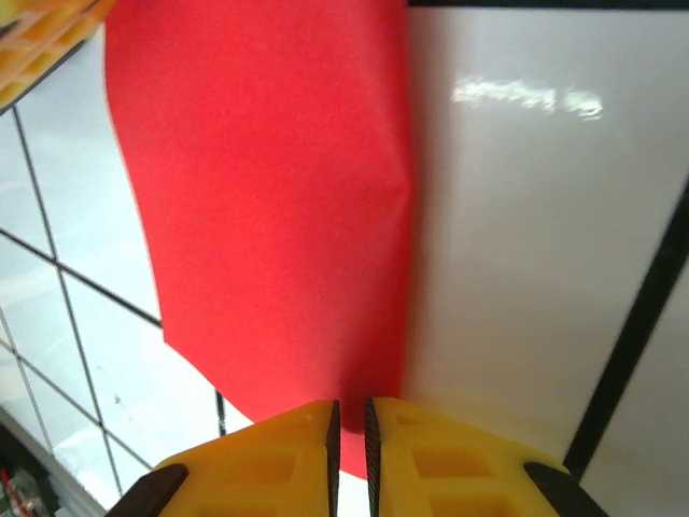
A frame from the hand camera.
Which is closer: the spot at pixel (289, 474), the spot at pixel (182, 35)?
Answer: The spot at pixel (289, 474).
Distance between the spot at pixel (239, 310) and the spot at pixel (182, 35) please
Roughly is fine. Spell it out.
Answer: Seven centimetres.
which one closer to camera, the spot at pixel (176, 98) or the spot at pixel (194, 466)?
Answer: The spot at pixel (194, 466).
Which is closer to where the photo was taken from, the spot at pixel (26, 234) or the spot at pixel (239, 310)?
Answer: The spot at pixel (239, 310).
